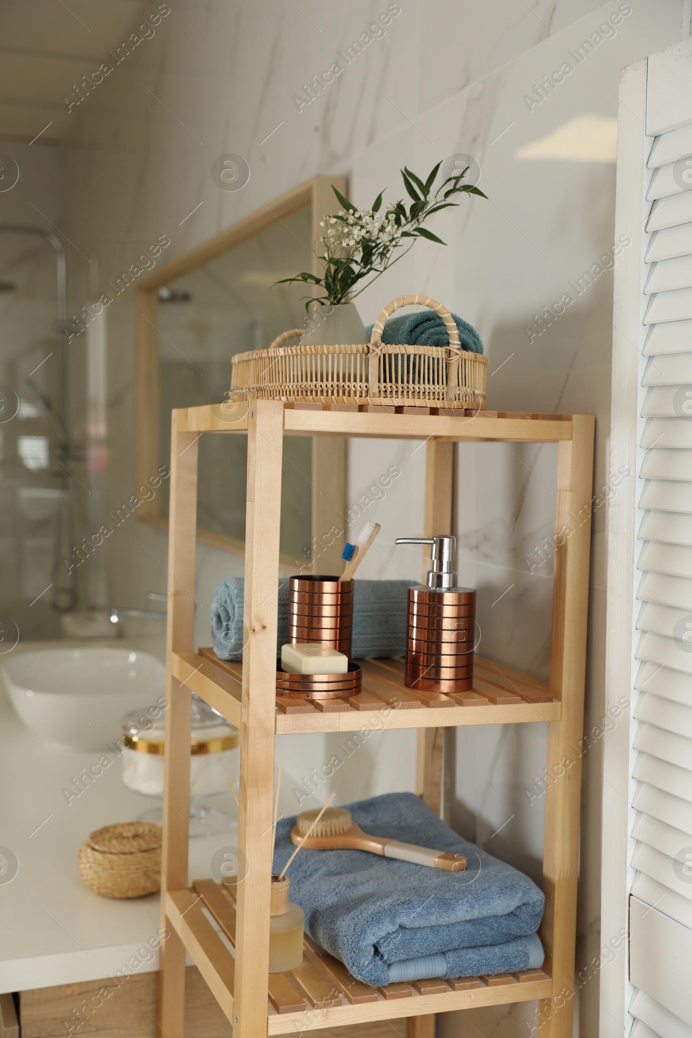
How far does the camera sit from the wooden body brush?
a) 0.60 m
b) 1.01 m
c) 1.69 m
d) 2.84 m
c) 1.69 m
Estimate depth: the light blue folded towel at (413, 901).
a) 2.89 m
b) 5.59 m
c) 1.50 m
d) 10.78 m
c) 1.50 m
What distance separates the wicker basket with handle at (365, 369) from the camera?
a) 1.48 m
b) 5.73 m
c) 0.75 m
d) 2.91 m
a) 1.48 m
Which one is deeper in the image, point (660, 653) or point (500, 187)?
a) point (660, 653)
b) point (500, 187)
b) point (500, 187)
What's the range from the camera to the soap dispenser pump?
a) 1.54 m
b) 3.31 m
a) 1.54 m
